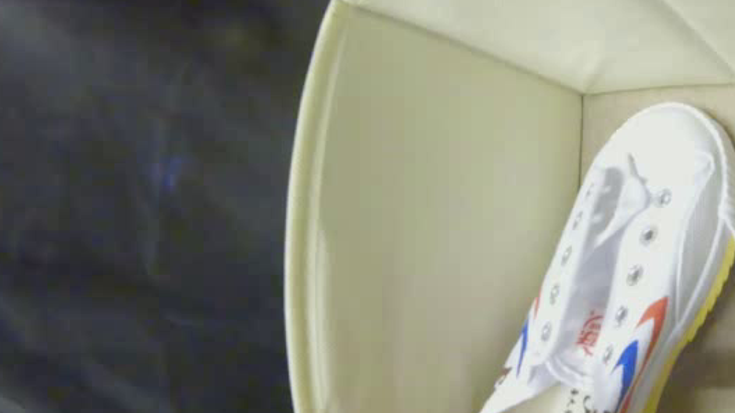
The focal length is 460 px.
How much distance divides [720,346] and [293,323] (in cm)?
20.8

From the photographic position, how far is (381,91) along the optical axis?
7.95 inches

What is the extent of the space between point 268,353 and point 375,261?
1.532ft

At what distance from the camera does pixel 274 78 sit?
2.011 feet

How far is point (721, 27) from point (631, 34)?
40 mm

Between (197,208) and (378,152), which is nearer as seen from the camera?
(378,152)

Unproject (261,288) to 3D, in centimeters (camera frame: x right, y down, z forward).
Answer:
(-14.9, 11.6, 60.2)

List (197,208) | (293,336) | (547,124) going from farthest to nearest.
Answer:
(197,208), (547,124), (293,336)

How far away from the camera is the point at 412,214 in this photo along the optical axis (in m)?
0.205

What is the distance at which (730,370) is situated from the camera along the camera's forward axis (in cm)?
16.2

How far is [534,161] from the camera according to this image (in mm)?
234

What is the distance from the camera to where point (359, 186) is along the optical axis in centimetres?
19.6

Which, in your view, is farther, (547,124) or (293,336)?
(547,124)

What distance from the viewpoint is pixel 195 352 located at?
21.77 inches

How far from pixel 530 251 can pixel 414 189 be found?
77 millimetres

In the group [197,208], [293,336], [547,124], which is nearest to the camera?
[293,336]

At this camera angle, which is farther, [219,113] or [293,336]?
[219,113]

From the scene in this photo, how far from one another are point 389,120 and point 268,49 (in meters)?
0.483

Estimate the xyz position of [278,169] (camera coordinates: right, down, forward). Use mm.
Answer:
(-125, -57, 617)

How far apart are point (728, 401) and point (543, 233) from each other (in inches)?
5.91

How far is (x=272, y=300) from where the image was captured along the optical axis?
0.605 metres

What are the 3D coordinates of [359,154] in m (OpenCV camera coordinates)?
(-0.005, -0.025, 0.197)

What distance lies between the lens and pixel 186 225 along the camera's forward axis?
56.5 centimetres
